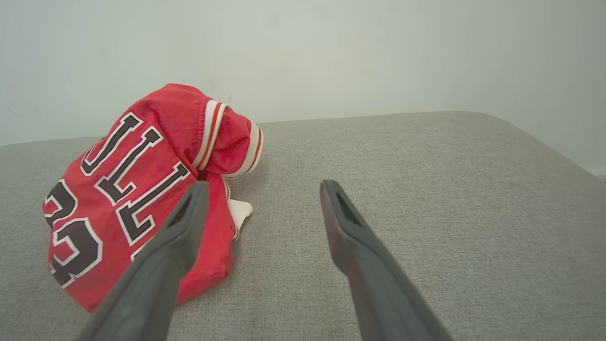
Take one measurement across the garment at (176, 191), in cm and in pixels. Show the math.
Real size ~ 20.3 cm
Edges: (71, 297), (249, 119)
Size in pixels = sqrt((249 - 71)**2 + (297 - 119)**2) = 252 px
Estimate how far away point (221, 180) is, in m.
0.27
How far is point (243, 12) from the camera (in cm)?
56.3
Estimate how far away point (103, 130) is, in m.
0.72
